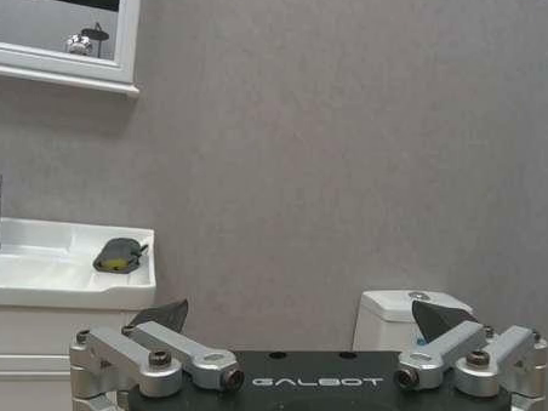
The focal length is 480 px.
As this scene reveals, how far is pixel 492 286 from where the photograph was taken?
1701 mm

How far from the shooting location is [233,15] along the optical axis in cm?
134.6

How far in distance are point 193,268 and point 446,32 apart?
1.11 meters

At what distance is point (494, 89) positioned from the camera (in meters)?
1.60

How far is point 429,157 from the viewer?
5.131ft

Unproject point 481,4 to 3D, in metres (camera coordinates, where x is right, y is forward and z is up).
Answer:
(0.693, 1.545, 0.673)

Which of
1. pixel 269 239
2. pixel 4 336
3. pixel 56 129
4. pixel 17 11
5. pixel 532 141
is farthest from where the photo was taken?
pixel 532 141

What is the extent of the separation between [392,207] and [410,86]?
399mm

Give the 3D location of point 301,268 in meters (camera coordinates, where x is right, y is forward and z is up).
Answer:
(0.086, 1.500, -0.200)

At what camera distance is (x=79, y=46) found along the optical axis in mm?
1181

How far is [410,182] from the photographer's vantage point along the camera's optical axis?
61.27 inches

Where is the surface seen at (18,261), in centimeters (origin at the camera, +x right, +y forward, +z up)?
(-63.2, 116.2, -13.8)

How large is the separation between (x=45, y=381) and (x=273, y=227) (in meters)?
0.76

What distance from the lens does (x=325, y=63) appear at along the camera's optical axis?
143.5 centimetres

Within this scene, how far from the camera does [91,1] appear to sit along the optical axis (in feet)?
3.84

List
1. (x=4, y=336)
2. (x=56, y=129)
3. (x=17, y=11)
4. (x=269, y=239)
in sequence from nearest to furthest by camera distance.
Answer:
(x=4, y=336), (x=17, y=11), (x=56, y=129), (x=269, y=239)

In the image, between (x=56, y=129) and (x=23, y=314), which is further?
(x=56, y=129)

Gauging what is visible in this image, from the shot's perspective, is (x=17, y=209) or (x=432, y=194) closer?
(x=17, y=209)

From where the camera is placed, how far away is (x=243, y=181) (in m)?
1.42

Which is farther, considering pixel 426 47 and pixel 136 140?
pixel 426 47

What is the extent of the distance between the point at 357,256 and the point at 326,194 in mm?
233

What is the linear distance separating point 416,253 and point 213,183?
727 mm

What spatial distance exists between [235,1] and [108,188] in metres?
0.65
